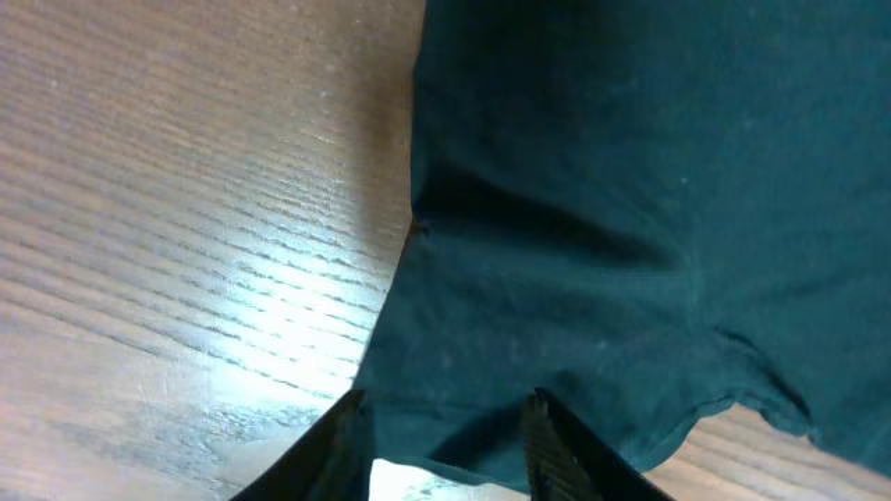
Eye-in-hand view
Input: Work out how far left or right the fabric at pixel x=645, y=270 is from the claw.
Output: About 0.078m right, I think.
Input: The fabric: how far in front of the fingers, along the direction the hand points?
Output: About 0.086m.
